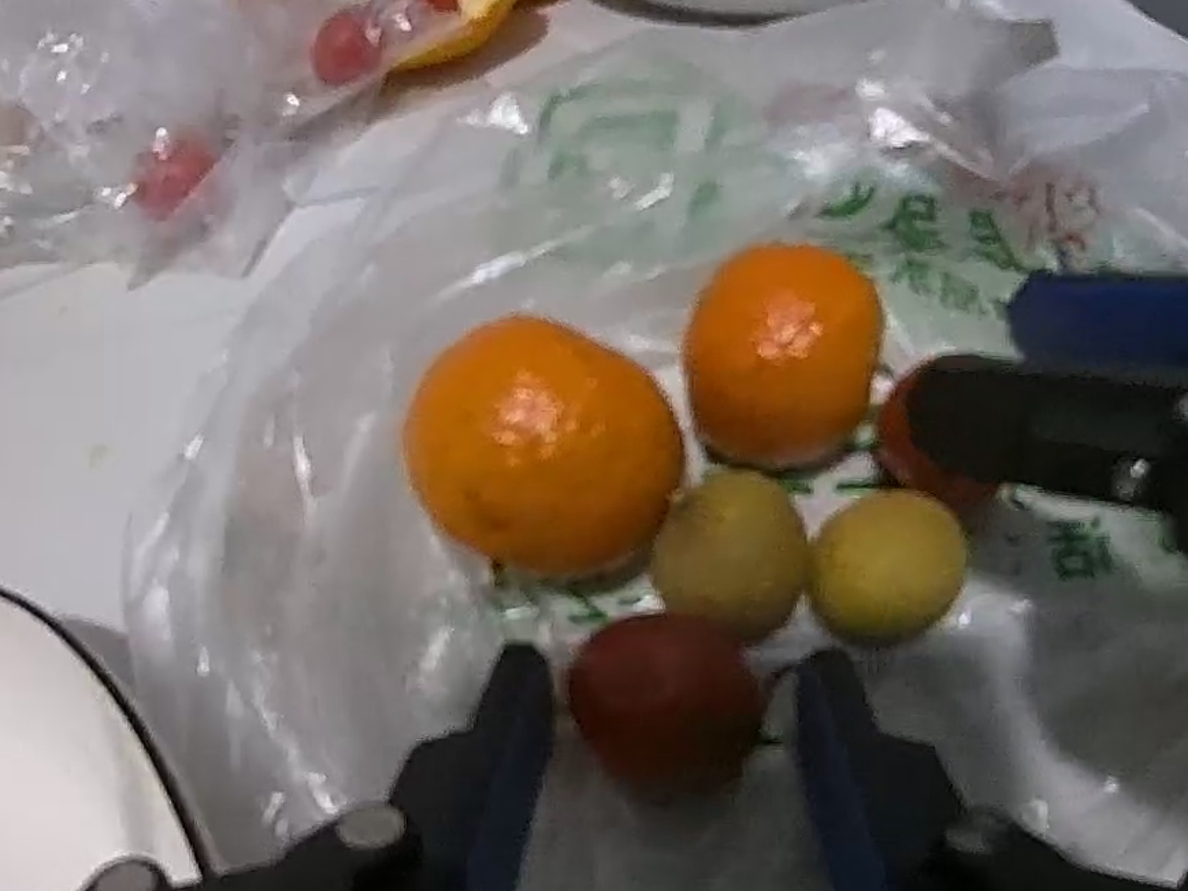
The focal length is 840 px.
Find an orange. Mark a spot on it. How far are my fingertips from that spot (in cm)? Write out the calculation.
Where the fingertips would meet: at (665, 682), depth ~ 13.1 cm
Orange: at (539, 441), depth ~ 11.6 cm
Forward = object depth - fingertip depth = 11.6 - 13.1 = -1.5 cm
Right of the fingertips ~ -1.7 cm
Down from the fingertips ~ -3.8 cm
Total distance = sqrt(forward**2 + right**2 + down**2) = sqrt((-1.5)**2 + (-1.7)**2 + (-3.8)**2) = 4.4 cm
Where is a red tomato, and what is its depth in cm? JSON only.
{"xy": [349, 40], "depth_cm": 23.4}
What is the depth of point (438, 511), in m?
0.12
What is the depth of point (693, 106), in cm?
14.6
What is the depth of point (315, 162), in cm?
23.6
